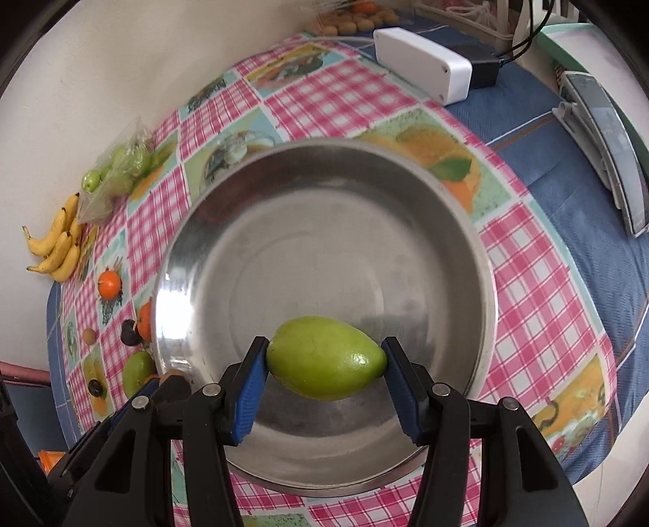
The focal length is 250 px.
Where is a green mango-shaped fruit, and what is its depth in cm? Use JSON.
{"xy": [323, 359], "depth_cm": 9.5}
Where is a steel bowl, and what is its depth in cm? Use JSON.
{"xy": [341, 229], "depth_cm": 16.7}
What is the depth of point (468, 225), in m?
0.112
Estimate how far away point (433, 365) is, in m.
0.128
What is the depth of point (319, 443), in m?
0.138
